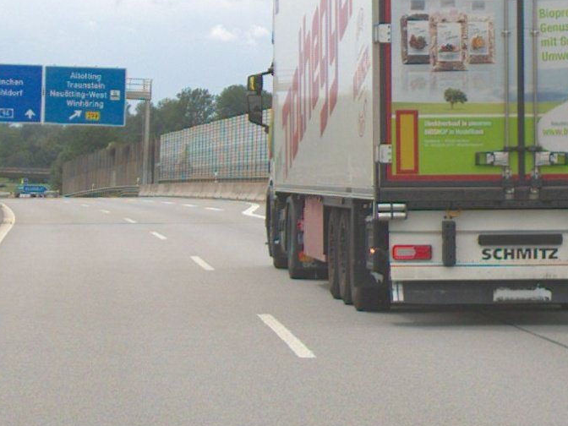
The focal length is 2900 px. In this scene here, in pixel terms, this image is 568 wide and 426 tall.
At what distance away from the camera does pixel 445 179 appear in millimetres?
24463

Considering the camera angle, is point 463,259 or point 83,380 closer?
point 83,380

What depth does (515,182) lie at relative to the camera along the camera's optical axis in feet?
80.7

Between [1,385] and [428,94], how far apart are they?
8.86 m

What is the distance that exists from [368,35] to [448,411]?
38.6 feet

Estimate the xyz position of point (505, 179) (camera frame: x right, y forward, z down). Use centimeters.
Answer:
(186, 2451, -28)

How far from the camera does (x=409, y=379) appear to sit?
19328 millimetres

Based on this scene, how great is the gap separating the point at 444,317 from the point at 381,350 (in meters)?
4.54

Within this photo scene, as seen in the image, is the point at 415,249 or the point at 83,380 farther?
the point at 415,249

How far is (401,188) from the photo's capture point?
1003 inches

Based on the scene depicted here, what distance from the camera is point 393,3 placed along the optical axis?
2600 centimetres

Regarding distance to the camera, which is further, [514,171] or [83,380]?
[514,171]

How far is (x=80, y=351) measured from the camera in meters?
22.5

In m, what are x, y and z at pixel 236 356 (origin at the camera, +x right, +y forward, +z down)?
(-0.36, 21.94, 1.08)

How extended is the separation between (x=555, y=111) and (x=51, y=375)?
6.21m

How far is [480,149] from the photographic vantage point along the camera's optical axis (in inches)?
965

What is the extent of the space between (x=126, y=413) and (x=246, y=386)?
88.0 inches

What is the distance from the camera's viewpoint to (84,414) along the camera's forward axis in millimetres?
16924

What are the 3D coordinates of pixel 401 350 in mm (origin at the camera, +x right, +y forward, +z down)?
(903, 22309, 1047)

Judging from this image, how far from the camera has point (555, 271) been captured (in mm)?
24566

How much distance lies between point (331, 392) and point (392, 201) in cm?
859
